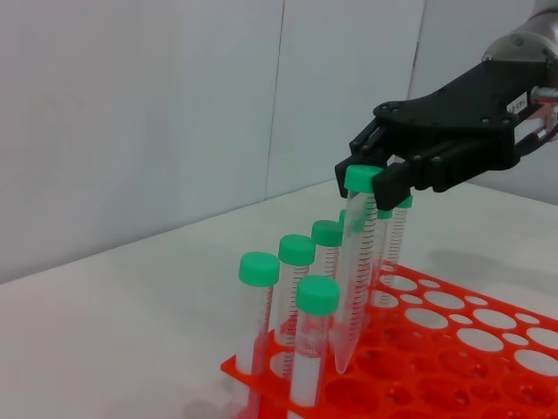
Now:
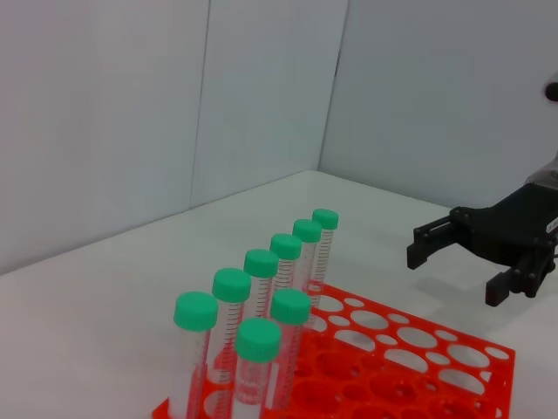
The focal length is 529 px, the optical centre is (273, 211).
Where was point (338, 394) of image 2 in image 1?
[404, 364]
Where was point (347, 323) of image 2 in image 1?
[420, 302]
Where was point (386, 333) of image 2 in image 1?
[461, 313]
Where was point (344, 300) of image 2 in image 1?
[419, 281]
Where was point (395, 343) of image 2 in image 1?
[470, 323]
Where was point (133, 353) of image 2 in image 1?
[211, 323]
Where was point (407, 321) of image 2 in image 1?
[485, 303]
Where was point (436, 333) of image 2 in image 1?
[516, 315]
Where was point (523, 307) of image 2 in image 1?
out of view
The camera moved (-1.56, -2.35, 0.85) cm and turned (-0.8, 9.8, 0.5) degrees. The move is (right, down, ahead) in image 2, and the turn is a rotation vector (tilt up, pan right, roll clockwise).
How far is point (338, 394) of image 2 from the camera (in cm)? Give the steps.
In image 1: (404, 364)
Lens distortion: small
Corrected for the turn = (404, 364) rotated by (0.8, -9.8, -0.5) degrees = (312, 351)
Disparity in y = 351 - 394 = -43 px
Pixels from centre = 351 - 211 = 140 px
Depth = (focal length × move down - pixels from centre × move ahead) / disparity = (529 × (-2.35) - 140 × 0.85) / (-43) = (-1243.15 - 119) / (-43) = -1362.15 / (-43) = 31.7 cm
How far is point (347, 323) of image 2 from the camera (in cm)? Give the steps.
In image 1: (420, 302)
Lens distortion: small
Corrected for the turn = (420, 302) rotated by (0.8, -9.8, -0.5) degrees = (327, 291)
Disparity in y = 291 - 323 = -32 px
Pixels from centre = 291 - 211 = 80 px
Depth = (focal length × move down - pixels from centre × move ahead) / disparity = (529 × (-2.35) - 80 × 0.85) / (-32) = (-1243.15 - 68) / (-32) = -1311.15 / (-32) = 41.0 cm
